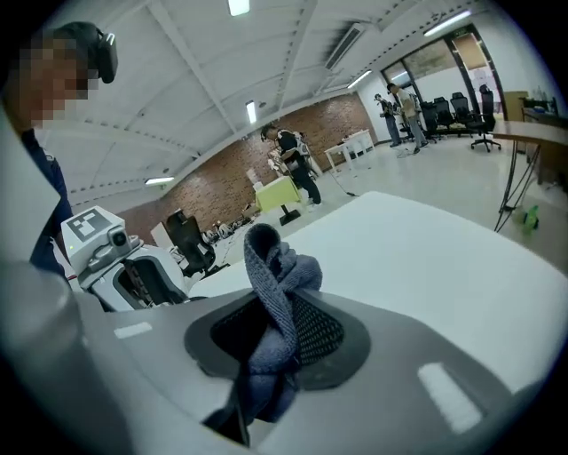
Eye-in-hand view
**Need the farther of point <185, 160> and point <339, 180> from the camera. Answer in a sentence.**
As for point <185, 160> and point <339, 180>, the farther away is point <185, 160>.

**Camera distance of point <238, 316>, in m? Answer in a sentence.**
The range from the camera to point <238, 316> is 0.07 meters.

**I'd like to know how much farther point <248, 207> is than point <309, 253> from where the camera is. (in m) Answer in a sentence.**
Relative to the camera, point <248, 207> is deeper than point <309, 253> by 4.15 meters.

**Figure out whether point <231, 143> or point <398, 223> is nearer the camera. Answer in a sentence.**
Depth-wise, of point <398, 223> and point <231, 143>, the nearer is point <398, 223>.

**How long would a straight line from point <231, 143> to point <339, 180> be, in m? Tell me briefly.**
Straight-line distance, point <231, 143> to point <339, 180>: 3.63 meters.

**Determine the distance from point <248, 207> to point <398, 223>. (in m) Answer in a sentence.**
The direct distance between point <248, 207> and point <398, 223> works out to 4.45 meters.

